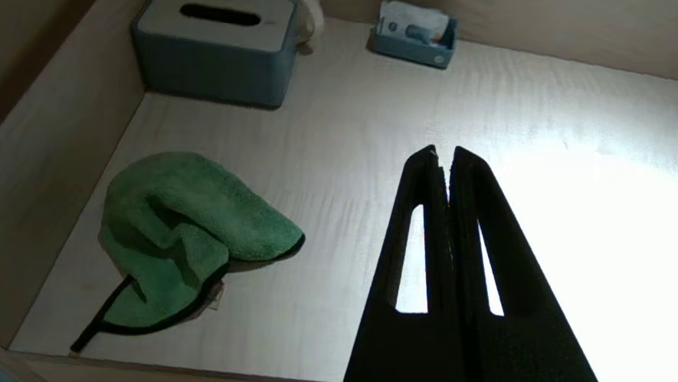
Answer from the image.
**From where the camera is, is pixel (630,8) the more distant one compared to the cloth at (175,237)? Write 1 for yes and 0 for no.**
1

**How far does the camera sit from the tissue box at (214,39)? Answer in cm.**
about 55.1 cm

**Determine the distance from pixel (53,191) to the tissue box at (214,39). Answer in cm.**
about 21.7 cm

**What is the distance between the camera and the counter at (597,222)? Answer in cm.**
about 56.4 cm

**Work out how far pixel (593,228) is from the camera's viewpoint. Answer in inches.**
about 22.0 in

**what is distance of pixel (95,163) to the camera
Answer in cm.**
about 53.3 cm

